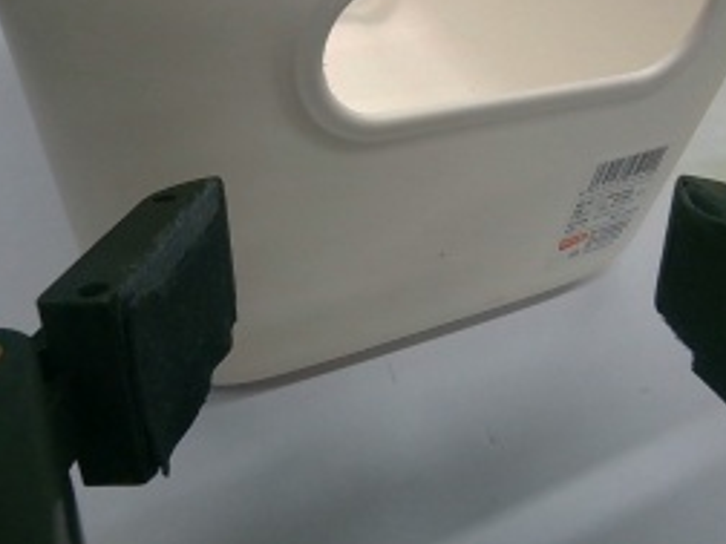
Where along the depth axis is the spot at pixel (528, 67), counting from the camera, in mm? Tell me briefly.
Approximately 242 mm.
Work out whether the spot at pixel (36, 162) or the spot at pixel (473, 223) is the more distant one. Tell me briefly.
The more distant is the spot at pixel (36, 162).
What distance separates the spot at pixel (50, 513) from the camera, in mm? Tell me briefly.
Close to 53 mm.
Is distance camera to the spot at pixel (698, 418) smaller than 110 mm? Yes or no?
No
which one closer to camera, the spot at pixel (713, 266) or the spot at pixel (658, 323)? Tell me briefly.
The spot at pixel (713, 266) is closest.
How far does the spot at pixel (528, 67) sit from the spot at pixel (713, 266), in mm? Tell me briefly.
I get 174 mm.
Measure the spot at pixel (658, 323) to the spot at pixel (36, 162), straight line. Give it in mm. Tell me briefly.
Roughly 222 mm.
